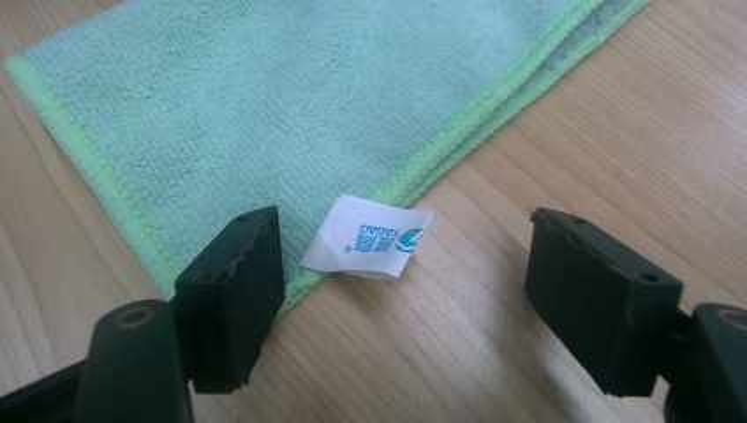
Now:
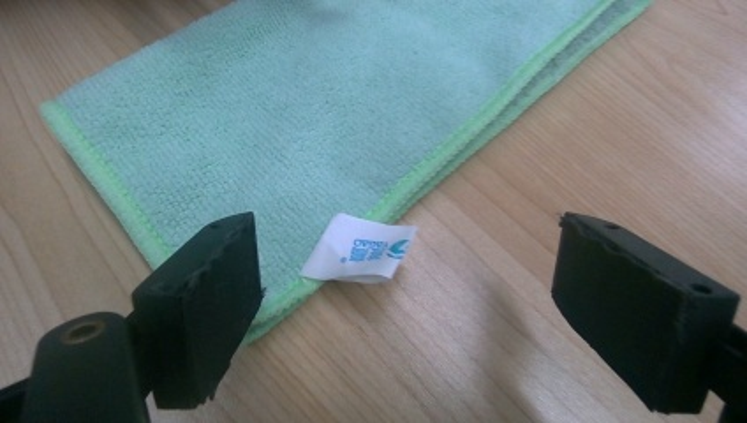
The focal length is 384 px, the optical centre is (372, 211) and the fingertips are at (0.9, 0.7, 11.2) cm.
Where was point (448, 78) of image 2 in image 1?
[470, 35]
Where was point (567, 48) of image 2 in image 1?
[612, 1]
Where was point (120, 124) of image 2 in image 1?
[99, 83]
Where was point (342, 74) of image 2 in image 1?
[351, 29]
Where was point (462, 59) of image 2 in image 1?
[487, 12]
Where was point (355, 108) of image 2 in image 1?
[363, 69]
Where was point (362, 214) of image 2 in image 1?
[370, 193]
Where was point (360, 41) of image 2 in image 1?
out of view
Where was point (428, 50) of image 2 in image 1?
[448, 3]
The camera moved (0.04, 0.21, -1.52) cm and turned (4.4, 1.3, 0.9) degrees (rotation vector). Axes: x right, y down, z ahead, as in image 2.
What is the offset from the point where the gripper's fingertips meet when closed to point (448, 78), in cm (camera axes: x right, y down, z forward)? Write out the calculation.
Same point in image 1: (470, 35)
Lens distortion: small
Without the rotation = (470, 35) rotated by (-4.4, -1.3, -0.9) degrees = (455, 69)
Disparity in y = 69 − 78 = -9 px, too small to triangulate
Depth ≈ 15.0 cm
Right of the camera = (x − centre x) × depth / focal length = (448 − 372) × 15.0 / 384 = 3.0 cm
Down from the camera = (y − centre y) × depth / focal length = (78 − 211) × 15.0 / 384 = -5.2 cm
From the fingertips = (right, down, depth) − fingertips = (3.0, -5.2, 15.0) − (0.9, 0.7, 11.2) = (2.1, -5.9, 3.8) cm
Between the fingers? no
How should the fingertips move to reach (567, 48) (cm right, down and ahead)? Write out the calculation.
Same point in image 1: (612, 1)
Lens distortion: small
Without the rotation = (612, 1) rotated by (-4.4, -1.3, -0.9) degrees = (588, 37)
Disparity in x = 588 − 567 = 21 px
Pixels from centre = 588 − 372 = 216 px
Depth = (focal length × move right − pixels from centre × move ahead) / disparity = (384 × 0.04 − 216 × (-1.52)) / 21 = (15.36 − (-328.32)) / 21 = 343.68 / 21 = 16.4 cm
Right of the camera = (x − centre x) × depth / focal length = (567 − 372) × 16.4 / 384 = 8.3 cm
Down from the camera = (y − centre y) × depth / focal length = (48 − 211) × 16.4 / 384 = -7.0 cm
From the fingertips = (right, down, depth) − fingertips = (8.3, -7.0, 16.4) − (0.9, 0.7, 11.2) = (7.4, -7.7, 5.2) cm
Between the fingers? no
